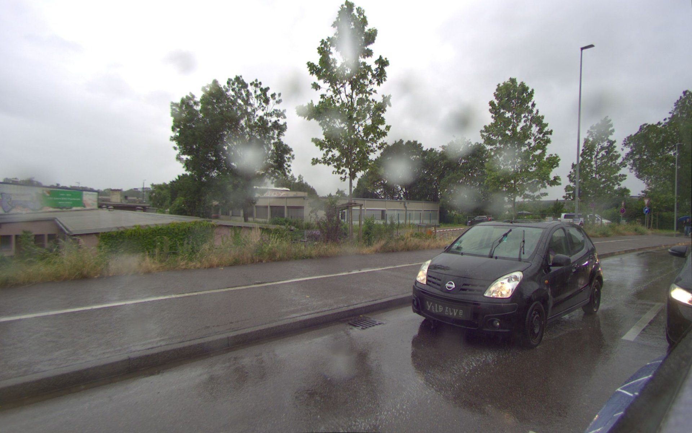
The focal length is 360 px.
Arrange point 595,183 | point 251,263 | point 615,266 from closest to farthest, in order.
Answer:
point 251,263, point 615,266, point 595,183

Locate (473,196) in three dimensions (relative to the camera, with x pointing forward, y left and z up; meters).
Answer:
(60.24, -22.24, 2.63)

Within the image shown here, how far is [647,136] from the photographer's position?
4768 centimetres

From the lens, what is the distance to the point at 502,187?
70.3ft

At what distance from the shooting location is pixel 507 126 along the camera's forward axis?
19.4 metres

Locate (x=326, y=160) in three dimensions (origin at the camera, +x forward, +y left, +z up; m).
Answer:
(12.27, 0.51, 1.70)

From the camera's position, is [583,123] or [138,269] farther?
[583,123]

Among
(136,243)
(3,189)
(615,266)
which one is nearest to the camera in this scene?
(615,266)

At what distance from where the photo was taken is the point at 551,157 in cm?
1998

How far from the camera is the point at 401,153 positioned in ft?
259

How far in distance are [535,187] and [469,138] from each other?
164 feet

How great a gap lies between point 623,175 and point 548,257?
1153 inches

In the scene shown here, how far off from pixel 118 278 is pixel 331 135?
695cm

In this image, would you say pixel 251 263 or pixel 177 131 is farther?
pixel 177 131

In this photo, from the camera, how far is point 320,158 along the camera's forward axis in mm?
12132

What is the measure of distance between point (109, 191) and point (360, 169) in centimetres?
6046

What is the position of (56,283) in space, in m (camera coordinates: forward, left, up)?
(6.09, 4.86, -1.16)

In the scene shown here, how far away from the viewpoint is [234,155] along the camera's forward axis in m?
34.0

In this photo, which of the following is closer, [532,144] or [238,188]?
[532,144]

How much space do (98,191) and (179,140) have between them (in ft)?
83.3

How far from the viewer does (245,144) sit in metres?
34.1

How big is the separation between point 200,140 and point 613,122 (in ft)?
105

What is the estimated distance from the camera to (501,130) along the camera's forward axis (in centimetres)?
1962
